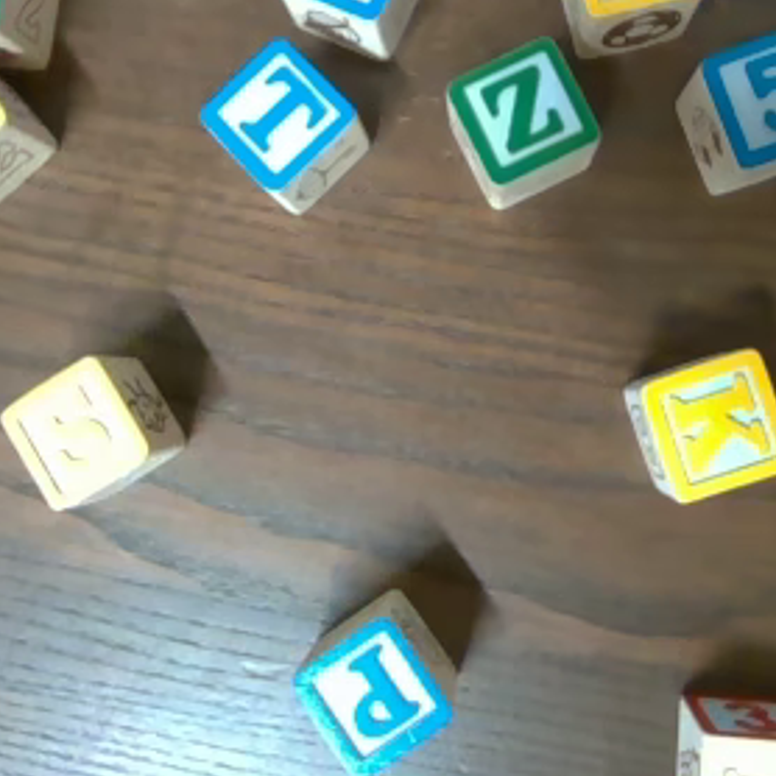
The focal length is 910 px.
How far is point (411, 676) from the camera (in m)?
0.217
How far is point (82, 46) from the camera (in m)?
0.266
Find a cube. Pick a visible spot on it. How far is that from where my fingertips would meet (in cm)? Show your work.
Where the fingertips would meet: pixel (412, 666), depth ≈ 9.5 cm
Cube: pixel (378, 671), depth ≈ 21.8 cm
Ahead = object depth − fingertip depth = 21.8 − 9.5 = 12.3 cm
Right of the fingertips ≈ -0.9 cm
Down from the fingertips ≈ 4.7 cm
Distance = √(ahead² + right² + down²) = √(12.3² + (-0.9)² + 4.7²) = 13.2 cm
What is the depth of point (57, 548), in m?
0.257
